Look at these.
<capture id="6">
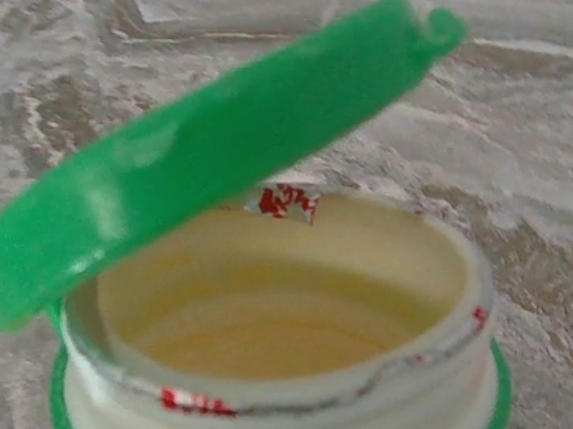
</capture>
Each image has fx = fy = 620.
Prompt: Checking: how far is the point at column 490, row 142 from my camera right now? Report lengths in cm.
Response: 22.1 cm

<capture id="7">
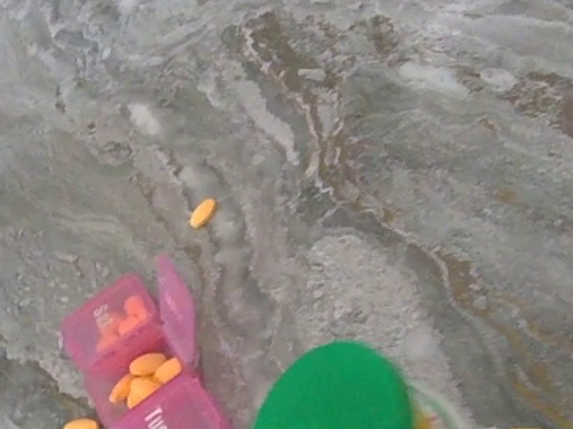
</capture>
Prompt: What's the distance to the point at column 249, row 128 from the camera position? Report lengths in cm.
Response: 32.0 cm

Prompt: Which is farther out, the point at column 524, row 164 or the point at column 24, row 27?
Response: the point at column 24, row 27

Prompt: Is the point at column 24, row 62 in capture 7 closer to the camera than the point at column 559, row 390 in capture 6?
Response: no

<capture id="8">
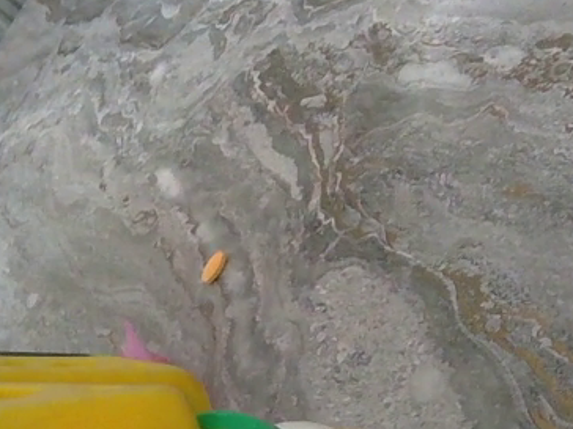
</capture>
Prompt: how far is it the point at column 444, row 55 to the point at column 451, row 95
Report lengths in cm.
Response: 2.4 cm

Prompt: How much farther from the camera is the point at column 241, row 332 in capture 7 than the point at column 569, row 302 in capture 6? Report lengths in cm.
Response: 7.5 cm

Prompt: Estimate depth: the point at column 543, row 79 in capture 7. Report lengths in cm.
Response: 28.5 cm

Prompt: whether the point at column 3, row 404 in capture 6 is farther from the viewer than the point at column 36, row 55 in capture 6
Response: no

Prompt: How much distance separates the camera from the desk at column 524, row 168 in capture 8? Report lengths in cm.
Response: 21.9 cm

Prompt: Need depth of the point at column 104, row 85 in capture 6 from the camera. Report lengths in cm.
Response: 25.1 cm

